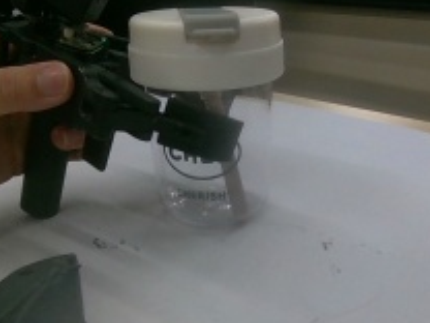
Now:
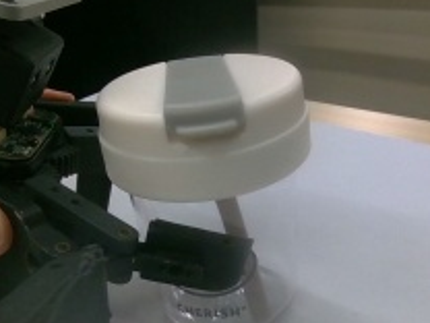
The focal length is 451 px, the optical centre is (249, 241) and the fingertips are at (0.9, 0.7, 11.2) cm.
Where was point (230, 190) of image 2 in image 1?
[226, 83]
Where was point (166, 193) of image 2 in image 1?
[179, 82]
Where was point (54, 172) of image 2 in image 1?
[104, 68]
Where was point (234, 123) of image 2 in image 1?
[233, 30]
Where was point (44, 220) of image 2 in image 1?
[98, 79]
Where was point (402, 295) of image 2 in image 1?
[352, 210]
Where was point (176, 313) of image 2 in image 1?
[173, 206]
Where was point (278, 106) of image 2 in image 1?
[263, 27]
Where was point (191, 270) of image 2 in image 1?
[196, 132]
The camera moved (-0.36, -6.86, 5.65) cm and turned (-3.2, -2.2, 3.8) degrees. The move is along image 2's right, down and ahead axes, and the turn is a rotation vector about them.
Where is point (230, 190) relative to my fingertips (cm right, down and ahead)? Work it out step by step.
Same point in image 1: (226, 83)
Lens distortion: small
Corrected for the turn = (226, 83) rotated by (3.2, 2.2, -3.8) degrees = (232, 56)
Shift in y = 56 - 190 = -134 px
Pixels from centre = 56 - 241 = -185 px
Depth = (focal length · move down - pixels from centre · move ahead) / shift = (451 · (-6.86) - (-185) · 5.65) / (-134) = (-3093.86 - (-1045.25)) / (-134) = -2048.61 / (-134) = 15.3 cm
Right of the camera = (x - centre x) · depth / focal length = (230 - 249) · 15.3 / 451 = -0.6 cm
Down from the camera = (y - centre y) · depth / focal length = (190 - 241) · 15.3 / 451 = -1.7 cm
From the fingertips = (right, down, depth) - fingertips = (-0.6, -1.7, 15.3) - (0.9, 0.7, 11.2) = (-1.5, -2.4, 4.1) cm
Would closing now pinch that exact spot? no
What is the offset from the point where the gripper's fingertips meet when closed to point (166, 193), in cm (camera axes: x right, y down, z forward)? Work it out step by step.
Same point in image 1: (179, 82)
Lens distortion: small
Corrected for the turn = (179, 82) rotated by (3.2, 2.2, -3.8) degrees = (184, 59)
Shift in y = 59 - 193 = -134 px
Pixels from centre = 59 - 241 = -182 px
Depth = (focal length · move down - pixels from centre · move ahead) / shift = (451 · (-6.86) - (-182) · 5.65) / (-134) = (-3093.86 - (-1028.3)) / (-134) = -2065.56 / (-134) = 15.4 cm
Right of the camera = (x - centre x) · depth / focal length = (166 - 249) · 15.4 / 451 = -2.8 cm
Down from the camera = (y - centre y) · depth / focal length = (193 - 241) · 15.4 / 451 = -1.6 cm
From the fingertips = (right, down, depth) - fingertips = (-2.8, -1.6, 15.4) - (0.9, 0.7, 11.2) = (-3.7, -2.3, 4.2) cm
Would closing now pinch that exact spot? no
